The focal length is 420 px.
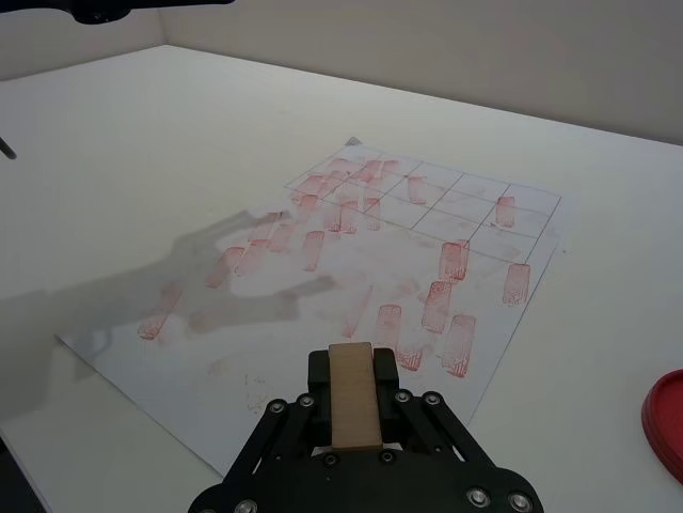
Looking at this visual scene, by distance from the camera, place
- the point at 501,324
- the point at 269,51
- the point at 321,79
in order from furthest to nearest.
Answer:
the point at 269,51 → the point at 321,79 → the point at 501,324

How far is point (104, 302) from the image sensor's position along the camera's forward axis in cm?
24.1

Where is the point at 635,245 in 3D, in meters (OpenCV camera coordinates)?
(0.191, -0.007, 0.269)

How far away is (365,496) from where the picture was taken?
3.82 inches

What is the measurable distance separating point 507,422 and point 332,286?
0.115 metres

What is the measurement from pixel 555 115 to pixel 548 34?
7.6 cm

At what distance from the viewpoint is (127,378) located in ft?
0.657

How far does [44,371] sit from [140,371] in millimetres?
49

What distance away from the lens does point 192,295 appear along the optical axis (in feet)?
0.798

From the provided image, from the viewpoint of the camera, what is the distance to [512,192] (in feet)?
1.051

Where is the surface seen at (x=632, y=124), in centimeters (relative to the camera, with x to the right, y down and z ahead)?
(26.8, -12.1, 38.2)

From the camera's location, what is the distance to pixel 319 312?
231 mm

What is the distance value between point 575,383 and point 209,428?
16.9 cm

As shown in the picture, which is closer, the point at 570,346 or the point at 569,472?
the point at 569,472

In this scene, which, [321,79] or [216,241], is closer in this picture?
[216,241]

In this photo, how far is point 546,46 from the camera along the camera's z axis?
0.393 m

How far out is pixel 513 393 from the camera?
0.629 feet

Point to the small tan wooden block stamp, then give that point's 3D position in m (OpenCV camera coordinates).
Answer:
[351, 393], at (0.004, 0.048, 0.148)
